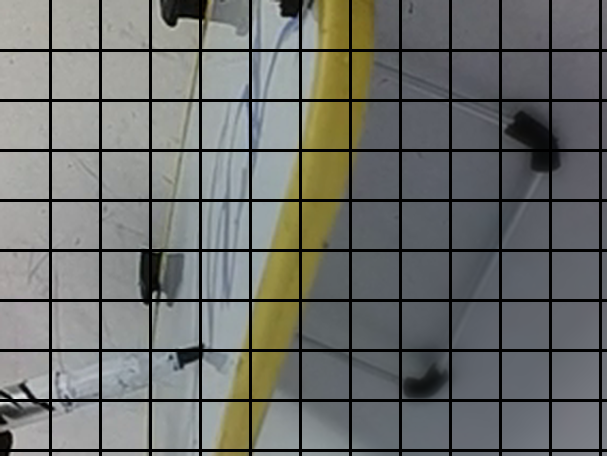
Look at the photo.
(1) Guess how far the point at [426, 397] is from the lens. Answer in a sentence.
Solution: The distance between the lens and the point at [426, 397] is 37.7 centimeters.
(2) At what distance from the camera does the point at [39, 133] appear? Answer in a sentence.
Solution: The point at [39, 133] has a depth from the camera of 40.9 centimeters.
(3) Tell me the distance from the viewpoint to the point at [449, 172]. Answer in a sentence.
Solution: In camera coordinates, the point at [449, 172] has a depth of 30.9 centimeters.
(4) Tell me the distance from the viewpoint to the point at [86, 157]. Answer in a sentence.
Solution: The image puts the point at [86, 157] at a depth of 40.3 centimeters.
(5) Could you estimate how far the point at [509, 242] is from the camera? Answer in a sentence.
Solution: The camera is separated from the point at [509, 242] by 31.1 centimeters.
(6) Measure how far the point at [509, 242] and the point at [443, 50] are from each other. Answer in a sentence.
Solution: Measured in 3D, the distance from the point at [509, 242] to the point at [443, 50] is 9.0 centimeters.
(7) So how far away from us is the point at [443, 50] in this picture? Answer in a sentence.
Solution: Seen from the camera, the point at [443, 50] lies at a depth of 28.0 centimeters.
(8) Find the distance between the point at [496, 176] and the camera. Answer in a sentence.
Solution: Along the camera's viewing axis, the point at [496, 176] is 29.9 centimeters out.
